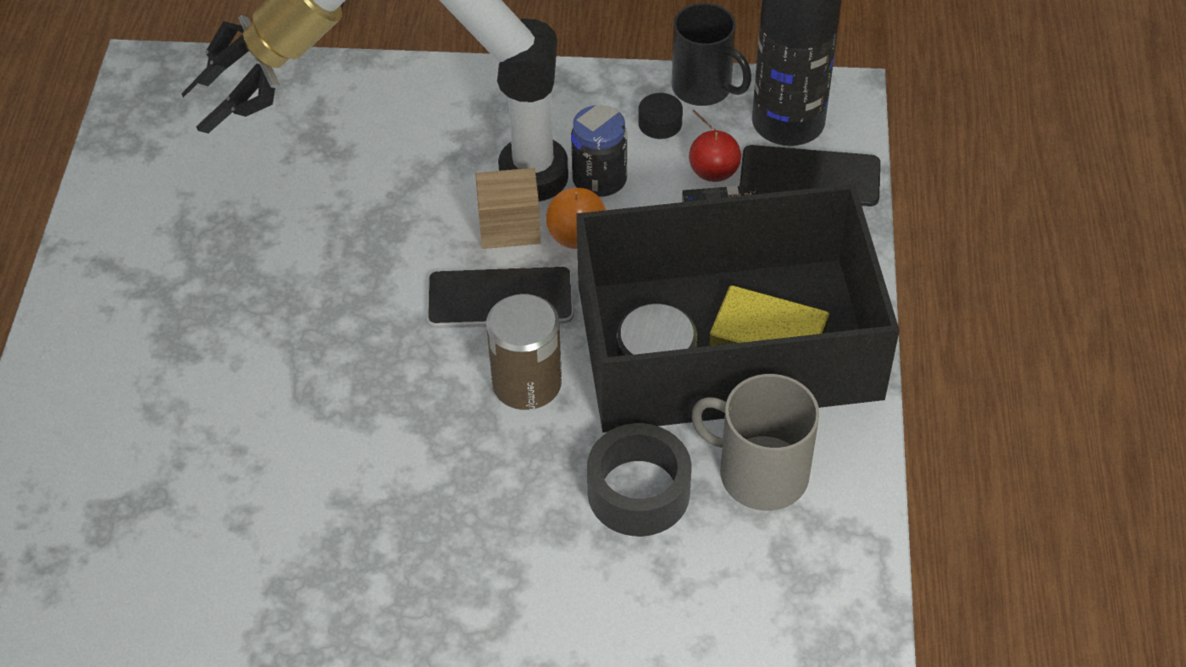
the block at pixel x=508, y=208 camera depth - 192cm
the mug at pixel x=706, y=55 distance from viewpoint - 204cm
camera range to the spot at x=11, y=394 - 185cm
the jar at pixel x=599, y=150 z-depth - 195cm
farther one between the spot at x=1074, y=19 and the spot at x=606, y=449 - the spot at x=1074, y=19
the spot at x=480, y=203 camera depth - 192cm
distance from the spot at x=1074, y=19 to the jar at pixel x=599, y=150 - 148cm
